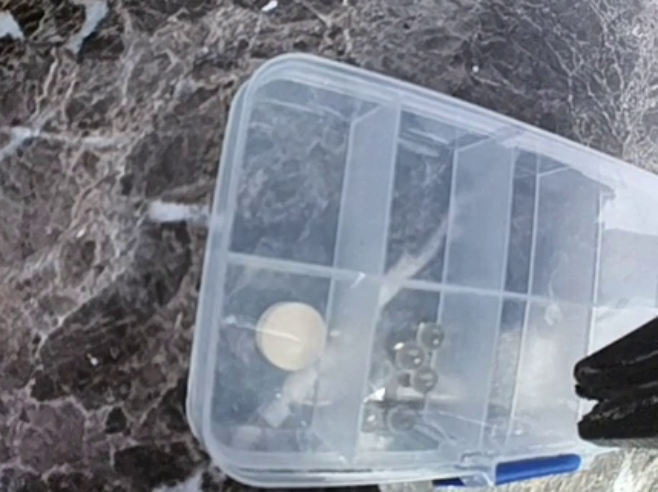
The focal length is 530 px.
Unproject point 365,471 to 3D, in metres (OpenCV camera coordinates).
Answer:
(0.007, 0.041, 0.090)

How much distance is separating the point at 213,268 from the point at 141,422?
3.1cm

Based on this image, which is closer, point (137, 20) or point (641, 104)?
point (137, 20)

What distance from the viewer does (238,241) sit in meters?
0.09

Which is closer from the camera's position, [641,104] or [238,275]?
[238,275]

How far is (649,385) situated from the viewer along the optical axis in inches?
3.00

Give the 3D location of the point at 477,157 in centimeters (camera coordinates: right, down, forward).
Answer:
(3.4, -2.0, 11.4)

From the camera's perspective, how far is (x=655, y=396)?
7.2cm

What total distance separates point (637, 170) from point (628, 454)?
0.280 ft

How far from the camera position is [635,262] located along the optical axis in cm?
13.4

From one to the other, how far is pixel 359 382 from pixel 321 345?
1.1cm

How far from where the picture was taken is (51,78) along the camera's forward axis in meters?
0.08

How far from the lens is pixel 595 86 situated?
13.2cm

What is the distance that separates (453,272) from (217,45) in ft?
0.22

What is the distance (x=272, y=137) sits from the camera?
0.10m

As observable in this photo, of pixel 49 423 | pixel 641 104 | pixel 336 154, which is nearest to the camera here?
pixel 49 423

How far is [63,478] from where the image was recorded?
0.265ft

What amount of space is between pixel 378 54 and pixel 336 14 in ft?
0.04

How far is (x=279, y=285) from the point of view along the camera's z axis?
3.81 inches

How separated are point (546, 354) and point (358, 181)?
0.06 meters

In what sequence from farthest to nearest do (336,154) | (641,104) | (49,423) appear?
(641,104) → (336,154) → (49,423)

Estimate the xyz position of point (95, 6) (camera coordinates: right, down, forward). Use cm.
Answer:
(-4.4, -4.5, 8.5)
